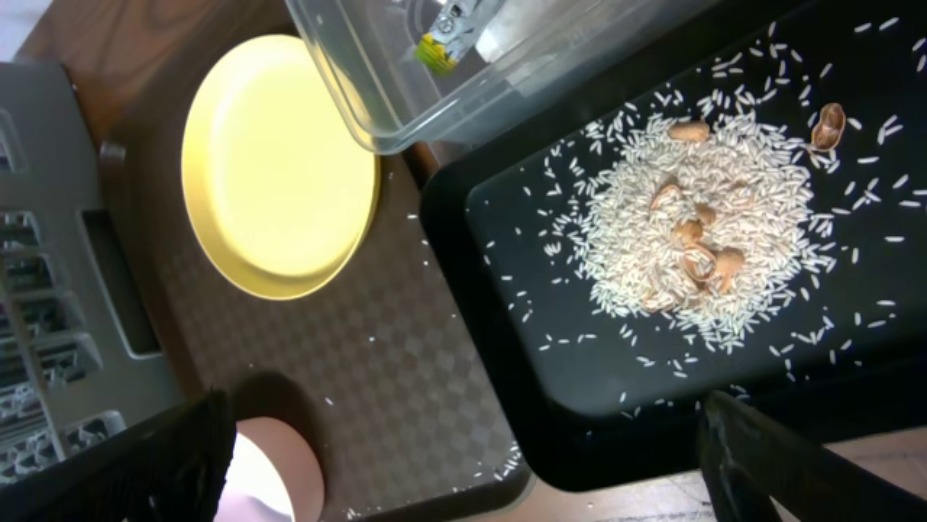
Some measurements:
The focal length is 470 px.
**How far is the pale-yellow plate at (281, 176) from where the fingertips are? (Unit: millimeters) Answer in a sentence.**
Distance is 304 mm.

**Does the TCP fall short of the grey dish rack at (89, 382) after 410 mm along its heading? (yes/no)**
no

**The grey dish rack, relative to the gripper: left side or right side? Tell me briefly.**
Left, I think.

